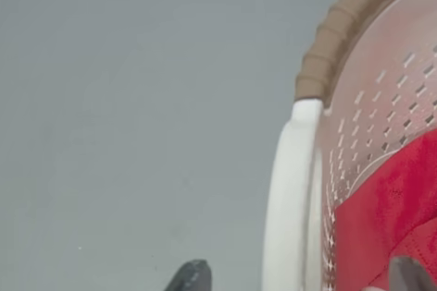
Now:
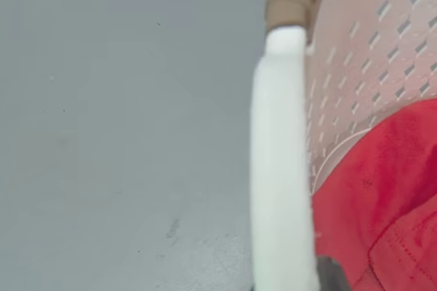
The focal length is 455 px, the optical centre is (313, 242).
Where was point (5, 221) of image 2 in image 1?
out of view
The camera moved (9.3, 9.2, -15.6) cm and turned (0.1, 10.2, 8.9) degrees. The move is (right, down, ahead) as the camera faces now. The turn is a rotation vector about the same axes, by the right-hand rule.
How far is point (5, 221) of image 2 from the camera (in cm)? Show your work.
Match in image 1: out of view, so can't triangulate
Estimated depth ~ 36.7 cm
